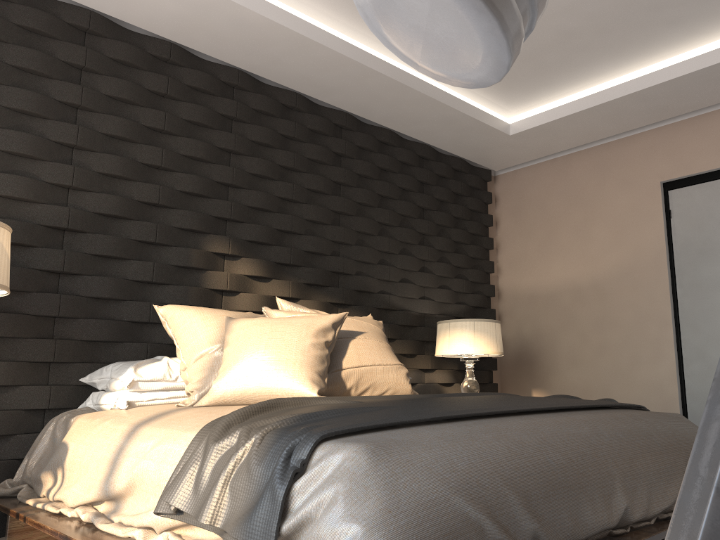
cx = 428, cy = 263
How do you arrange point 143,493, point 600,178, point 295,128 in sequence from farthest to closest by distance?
point 600,178 → point 295,128 → point 143,493

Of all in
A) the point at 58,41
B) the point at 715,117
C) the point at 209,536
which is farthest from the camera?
the point at 715,117

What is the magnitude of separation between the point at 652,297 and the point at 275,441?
11.3ft

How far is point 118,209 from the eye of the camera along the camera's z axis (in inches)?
117

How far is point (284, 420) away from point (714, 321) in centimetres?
336

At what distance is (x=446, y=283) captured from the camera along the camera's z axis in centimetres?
472

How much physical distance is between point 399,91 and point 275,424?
2771 mm

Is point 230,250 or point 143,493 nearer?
point 143,493

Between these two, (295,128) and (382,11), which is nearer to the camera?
(382,11)

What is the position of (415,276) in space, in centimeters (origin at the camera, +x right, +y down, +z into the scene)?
(-9, 9, 447)

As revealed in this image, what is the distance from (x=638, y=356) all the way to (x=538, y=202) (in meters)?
1.50

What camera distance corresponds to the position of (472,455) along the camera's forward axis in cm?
143

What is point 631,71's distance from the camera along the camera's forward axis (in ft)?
13.2

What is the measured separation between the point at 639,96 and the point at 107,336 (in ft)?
11.1

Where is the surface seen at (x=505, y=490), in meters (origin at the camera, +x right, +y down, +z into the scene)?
(0.17, 0.51, 1.39)

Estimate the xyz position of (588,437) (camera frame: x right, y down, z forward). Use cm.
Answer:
(47, 51, 181)

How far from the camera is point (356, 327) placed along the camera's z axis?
2772mm

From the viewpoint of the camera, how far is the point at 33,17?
9.24ft

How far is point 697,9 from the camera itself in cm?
337

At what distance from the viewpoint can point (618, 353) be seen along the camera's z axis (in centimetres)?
445

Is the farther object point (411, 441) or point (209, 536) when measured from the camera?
point (209, 536)

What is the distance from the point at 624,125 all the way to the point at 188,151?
294 centimetres

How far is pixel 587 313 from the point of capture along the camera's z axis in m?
4.66
